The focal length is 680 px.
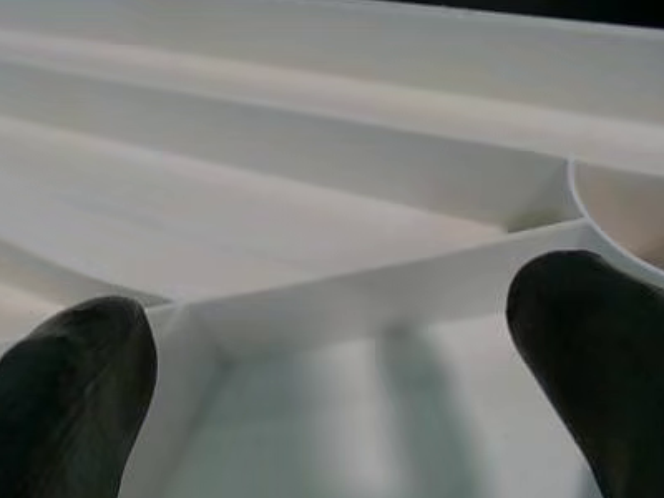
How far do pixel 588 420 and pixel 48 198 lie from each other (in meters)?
0.173

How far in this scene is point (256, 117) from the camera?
0.617 ft

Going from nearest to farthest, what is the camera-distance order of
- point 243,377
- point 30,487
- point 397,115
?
1. point 30,487
2. point 243,377
3. point 397,115

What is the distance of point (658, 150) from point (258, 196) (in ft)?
0.350

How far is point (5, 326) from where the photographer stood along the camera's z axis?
0.163m

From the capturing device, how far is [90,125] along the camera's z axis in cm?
21.4

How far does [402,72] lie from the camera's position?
201 millimetres

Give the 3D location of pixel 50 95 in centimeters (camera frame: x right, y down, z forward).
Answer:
(-9.3, -5.1, 21.4)

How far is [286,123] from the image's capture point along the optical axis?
18.5 centimetres

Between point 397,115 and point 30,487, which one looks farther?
point 397,115

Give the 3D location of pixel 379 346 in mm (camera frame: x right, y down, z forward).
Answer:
(11, 23, 160)

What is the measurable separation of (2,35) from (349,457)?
213 millimetres

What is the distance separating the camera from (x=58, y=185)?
0.685ft

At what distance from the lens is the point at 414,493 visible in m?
0.139

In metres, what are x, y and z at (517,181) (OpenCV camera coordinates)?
(0.042, -0.015, 0.156)

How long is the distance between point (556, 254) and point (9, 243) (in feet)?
0.495

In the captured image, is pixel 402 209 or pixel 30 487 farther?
pixel 402 209

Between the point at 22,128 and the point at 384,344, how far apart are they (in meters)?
0.150

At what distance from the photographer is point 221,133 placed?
196mm

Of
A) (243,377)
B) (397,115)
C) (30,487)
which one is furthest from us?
(397,115)

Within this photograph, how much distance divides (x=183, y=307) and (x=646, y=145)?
0.413 feet

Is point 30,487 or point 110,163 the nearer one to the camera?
point 30,487

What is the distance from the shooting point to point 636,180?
14.0cm
